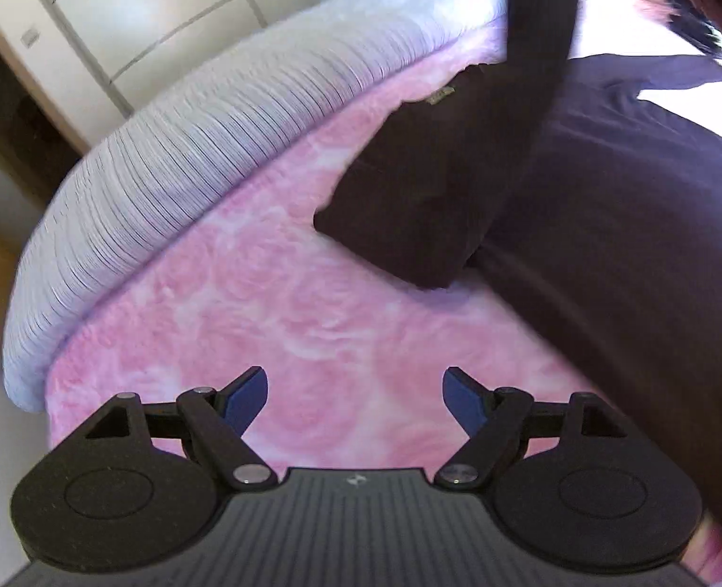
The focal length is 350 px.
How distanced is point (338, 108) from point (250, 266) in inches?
12.84

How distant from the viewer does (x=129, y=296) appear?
18.59 inches

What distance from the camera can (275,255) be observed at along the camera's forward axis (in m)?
0.410

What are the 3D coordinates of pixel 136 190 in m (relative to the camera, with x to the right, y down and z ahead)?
(-0.349, -0.161, 0.452)

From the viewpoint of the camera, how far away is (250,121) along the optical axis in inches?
18.88

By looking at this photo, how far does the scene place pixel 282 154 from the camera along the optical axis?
526mm

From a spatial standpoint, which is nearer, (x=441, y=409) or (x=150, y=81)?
(x=441, y=409)

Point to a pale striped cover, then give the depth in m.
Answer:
(174, 164), 0.463 m

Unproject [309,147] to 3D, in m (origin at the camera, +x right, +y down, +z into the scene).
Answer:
(-0.080, -0.228, 0.512)

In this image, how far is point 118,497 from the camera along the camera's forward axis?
0.045 meters

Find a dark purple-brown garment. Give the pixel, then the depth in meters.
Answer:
[600,231], 0.268 meters

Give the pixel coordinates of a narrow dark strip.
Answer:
(538, 32)

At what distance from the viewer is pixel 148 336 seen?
41.2 centimetres

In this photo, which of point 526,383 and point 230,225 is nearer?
point 526,383

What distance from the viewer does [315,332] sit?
0.337 m

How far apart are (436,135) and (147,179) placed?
434 mm

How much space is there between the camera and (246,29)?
5.241 feet

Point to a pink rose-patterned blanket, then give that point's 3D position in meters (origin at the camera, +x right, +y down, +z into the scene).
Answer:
(316, 316), at (-0.044, 0.023, 0.346)

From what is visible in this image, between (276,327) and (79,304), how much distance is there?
1.259 ft

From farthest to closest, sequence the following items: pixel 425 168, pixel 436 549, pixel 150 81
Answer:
pixel 150 81 > pixel 425 168 > pixel 436 549

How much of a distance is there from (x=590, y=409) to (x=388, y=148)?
0.415 m
